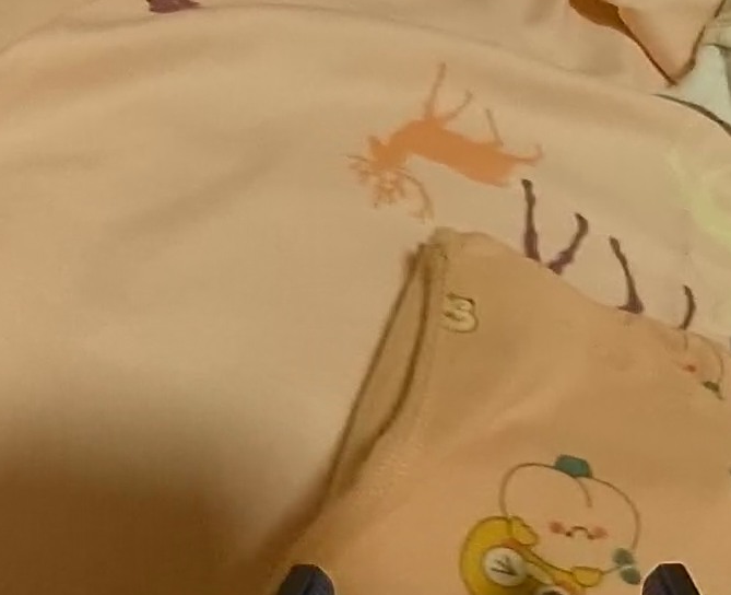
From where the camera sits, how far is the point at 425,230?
0.721 feet

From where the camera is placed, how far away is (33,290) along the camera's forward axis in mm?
163

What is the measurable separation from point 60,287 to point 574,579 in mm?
152

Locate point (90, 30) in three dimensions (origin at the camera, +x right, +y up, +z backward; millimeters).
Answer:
(-96, 93, -205)

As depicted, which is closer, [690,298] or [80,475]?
[80,475]

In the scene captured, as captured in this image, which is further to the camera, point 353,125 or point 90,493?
point 353,125

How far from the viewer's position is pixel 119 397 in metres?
0.156

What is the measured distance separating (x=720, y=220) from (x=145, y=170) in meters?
0.245

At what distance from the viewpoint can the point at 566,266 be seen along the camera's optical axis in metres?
0.234

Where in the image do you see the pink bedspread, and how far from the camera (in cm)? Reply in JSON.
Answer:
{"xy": [10, 182], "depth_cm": 17.6}

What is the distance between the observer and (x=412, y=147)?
23.8 centimetres

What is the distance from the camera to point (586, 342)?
199 millimetres

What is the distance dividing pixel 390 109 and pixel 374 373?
4.25 inches

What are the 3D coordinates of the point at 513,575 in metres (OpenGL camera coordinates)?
(0.034, -0.066, -0.148)

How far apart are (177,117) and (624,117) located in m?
0.195

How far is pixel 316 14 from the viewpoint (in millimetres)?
240

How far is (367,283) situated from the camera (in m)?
0.200

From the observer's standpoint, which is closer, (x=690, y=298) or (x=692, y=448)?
(x=692, y=448)
